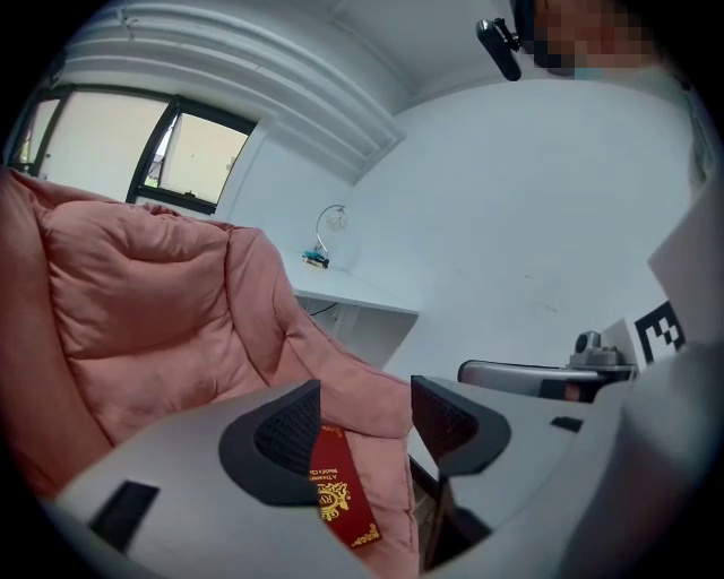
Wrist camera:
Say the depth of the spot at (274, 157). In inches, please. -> Estimated at 42.0 inches.
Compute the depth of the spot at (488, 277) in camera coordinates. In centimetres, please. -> It's 59.2 centimetres away.
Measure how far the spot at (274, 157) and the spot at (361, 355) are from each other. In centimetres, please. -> Best guess: 164.3 centimetres.
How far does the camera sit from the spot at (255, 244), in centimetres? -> 39.9 centimetres, roughly.
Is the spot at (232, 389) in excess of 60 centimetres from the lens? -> No.
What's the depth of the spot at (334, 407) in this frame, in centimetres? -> I'd estimate 35.6 centimetres.
